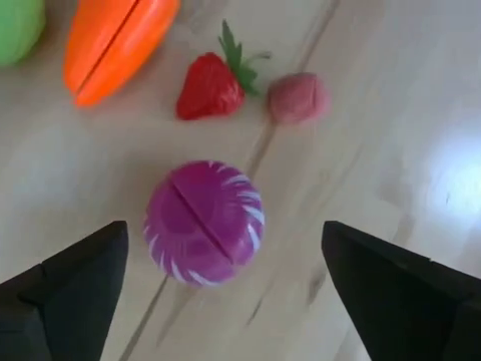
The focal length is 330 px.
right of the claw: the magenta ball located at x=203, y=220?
no
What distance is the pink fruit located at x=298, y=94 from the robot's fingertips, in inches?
3.7 inches
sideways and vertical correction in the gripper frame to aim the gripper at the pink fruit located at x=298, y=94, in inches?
1.5 inches right / 1.5 inches up
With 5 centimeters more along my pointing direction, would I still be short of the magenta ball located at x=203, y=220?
no
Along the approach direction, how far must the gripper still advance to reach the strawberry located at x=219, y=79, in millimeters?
65 millimeters
